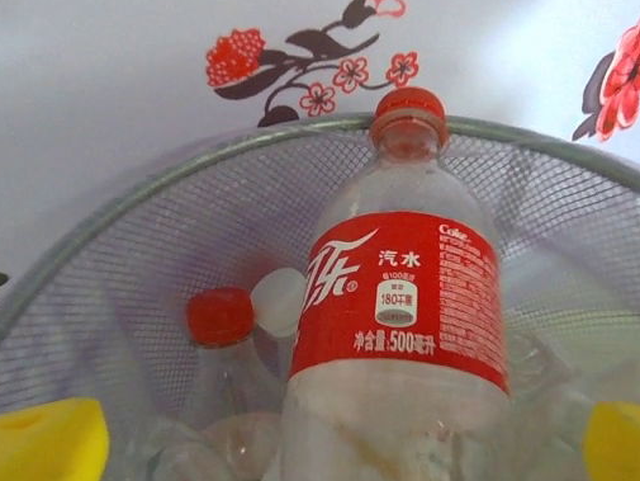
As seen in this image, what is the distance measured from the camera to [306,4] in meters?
0.236

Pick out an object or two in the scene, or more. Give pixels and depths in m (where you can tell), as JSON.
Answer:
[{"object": "red label", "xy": [402, 315]}, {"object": "white cap", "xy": [278, 303], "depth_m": 0.246}]

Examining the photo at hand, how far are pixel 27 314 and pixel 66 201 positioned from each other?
0.103m

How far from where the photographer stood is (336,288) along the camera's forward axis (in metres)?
0.145

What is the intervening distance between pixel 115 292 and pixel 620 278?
0.203 metres

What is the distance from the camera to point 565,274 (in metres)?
0.218

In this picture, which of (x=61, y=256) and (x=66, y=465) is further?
(x=61, y=256)

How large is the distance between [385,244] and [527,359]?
13.1 centimetres

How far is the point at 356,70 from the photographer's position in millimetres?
270

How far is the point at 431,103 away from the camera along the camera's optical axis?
207mm

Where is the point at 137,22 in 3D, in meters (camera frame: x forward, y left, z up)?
(0.212, 0.077, 0.092)

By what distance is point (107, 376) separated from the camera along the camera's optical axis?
0.654ft

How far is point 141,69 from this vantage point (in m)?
0.225

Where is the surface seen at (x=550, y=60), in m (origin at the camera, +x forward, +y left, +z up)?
(0.325, -0.154, 0.120)

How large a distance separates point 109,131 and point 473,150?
0.169m

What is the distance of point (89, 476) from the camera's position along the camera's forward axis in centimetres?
9.1

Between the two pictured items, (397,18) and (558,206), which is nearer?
(558,206)

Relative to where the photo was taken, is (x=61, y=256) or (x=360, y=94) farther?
(x=360, y=94)
